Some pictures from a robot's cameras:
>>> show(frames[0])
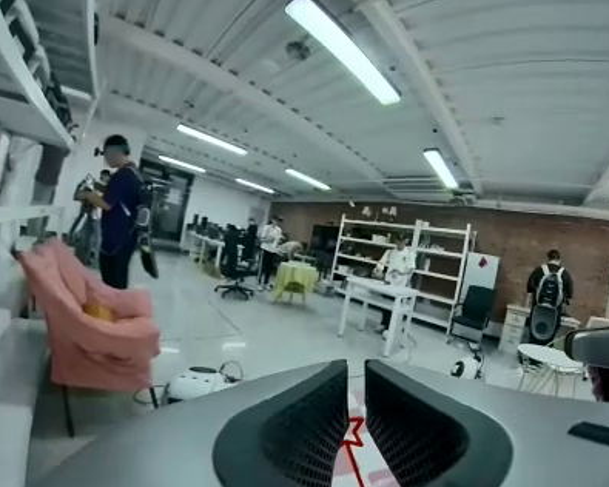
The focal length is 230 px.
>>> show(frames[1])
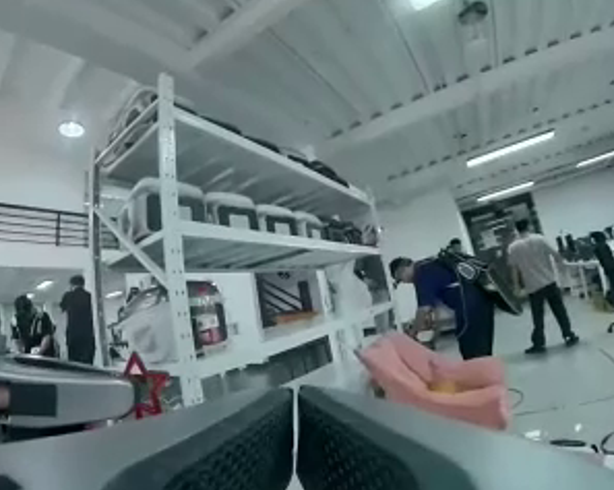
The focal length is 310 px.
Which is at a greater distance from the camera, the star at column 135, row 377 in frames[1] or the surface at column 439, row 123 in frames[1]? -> The surface at column 439, row 123 in frames[1].
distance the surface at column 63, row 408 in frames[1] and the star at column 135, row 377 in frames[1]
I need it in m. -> 0.05 m.
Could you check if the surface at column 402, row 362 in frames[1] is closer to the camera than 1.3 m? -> No.
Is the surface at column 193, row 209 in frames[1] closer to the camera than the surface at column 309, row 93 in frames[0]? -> Yes.
